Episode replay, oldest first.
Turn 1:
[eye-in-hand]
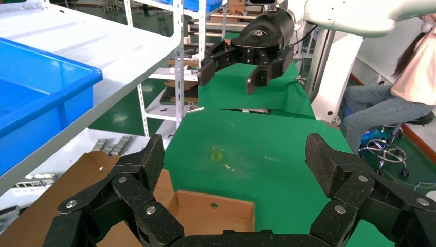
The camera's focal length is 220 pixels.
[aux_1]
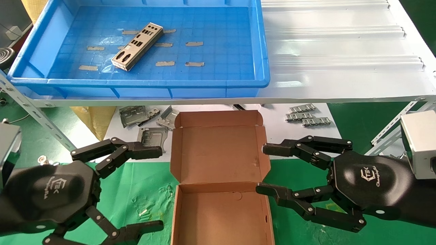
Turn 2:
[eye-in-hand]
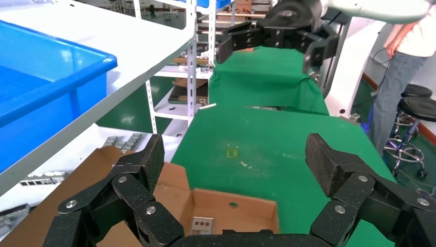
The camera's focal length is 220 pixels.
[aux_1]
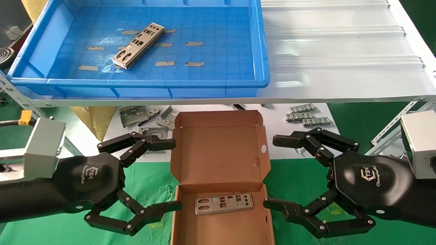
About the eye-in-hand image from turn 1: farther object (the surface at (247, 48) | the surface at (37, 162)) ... the surface at (247, 48)
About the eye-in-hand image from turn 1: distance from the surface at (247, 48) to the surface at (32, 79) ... 36.2 centimetres
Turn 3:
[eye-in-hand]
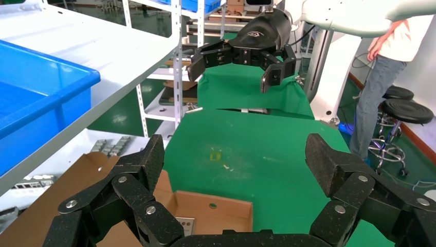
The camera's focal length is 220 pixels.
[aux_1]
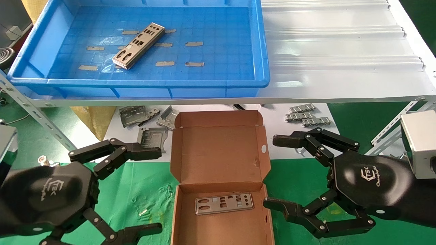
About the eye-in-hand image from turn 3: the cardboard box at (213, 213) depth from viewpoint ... 51.0 centimetres
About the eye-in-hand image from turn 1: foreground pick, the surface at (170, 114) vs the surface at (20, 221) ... the surface at (20, 221)
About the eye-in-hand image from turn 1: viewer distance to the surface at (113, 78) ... 45.9 centimetres
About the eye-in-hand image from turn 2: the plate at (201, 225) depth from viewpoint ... 44.7 centimetres
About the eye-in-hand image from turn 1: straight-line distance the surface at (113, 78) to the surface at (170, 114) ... 121.5 centimetres
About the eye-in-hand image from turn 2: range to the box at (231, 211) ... 47.7 centimetres
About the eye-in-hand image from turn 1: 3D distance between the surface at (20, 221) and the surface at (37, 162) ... 13.8 centimetres
